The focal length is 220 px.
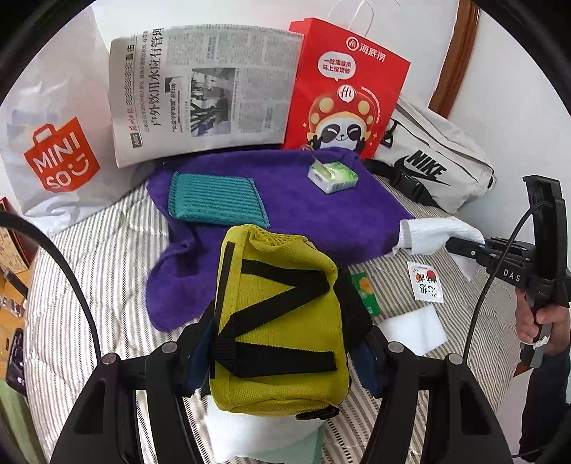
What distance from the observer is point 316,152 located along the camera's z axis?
1.189 feet

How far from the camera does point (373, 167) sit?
0.435 meters

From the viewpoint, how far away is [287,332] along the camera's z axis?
0.098 meters

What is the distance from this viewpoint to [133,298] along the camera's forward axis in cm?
18.5

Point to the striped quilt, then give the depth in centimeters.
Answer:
(100, 271), 18.9 centimeters

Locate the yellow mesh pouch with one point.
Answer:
(282,321)

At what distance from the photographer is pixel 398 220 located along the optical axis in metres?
0.304

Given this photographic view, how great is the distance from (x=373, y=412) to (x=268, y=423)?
108 mm

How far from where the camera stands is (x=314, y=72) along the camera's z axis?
26.0 cm

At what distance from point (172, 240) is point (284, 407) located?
0.179m

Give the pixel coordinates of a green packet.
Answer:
[365, 293]

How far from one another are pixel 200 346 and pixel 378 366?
0.068 meters

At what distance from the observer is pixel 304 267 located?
0.393 ft

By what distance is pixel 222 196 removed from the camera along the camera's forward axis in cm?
24.9

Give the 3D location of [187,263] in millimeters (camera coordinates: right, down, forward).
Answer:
(-86, 15, 188)

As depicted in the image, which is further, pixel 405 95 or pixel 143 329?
pixel 405 95

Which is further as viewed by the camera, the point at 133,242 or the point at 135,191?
the point at 135,191

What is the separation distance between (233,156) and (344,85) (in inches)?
9.09

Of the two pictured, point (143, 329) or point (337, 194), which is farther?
point (337, 194)

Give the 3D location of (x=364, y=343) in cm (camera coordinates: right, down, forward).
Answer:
(3.3, 3.9, 7.8)
